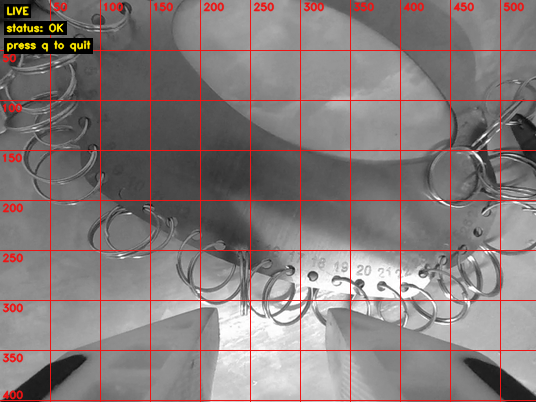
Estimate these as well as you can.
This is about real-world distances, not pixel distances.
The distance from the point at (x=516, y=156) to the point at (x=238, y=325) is 13.5 centimetres.
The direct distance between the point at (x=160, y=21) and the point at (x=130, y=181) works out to 5.8 centimetres.
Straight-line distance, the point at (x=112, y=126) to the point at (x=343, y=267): 10.4 centimetres.
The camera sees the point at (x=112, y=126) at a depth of 11.9 centimetres.
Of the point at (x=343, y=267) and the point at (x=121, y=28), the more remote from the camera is the point at (x=343, y=267).
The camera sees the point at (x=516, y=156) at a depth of 13.6 centimetres.
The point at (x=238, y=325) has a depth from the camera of 13.5 centimetres.
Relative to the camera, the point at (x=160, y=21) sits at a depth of 11.5 centimetres.
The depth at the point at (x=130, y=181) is 12.2 centimetres.
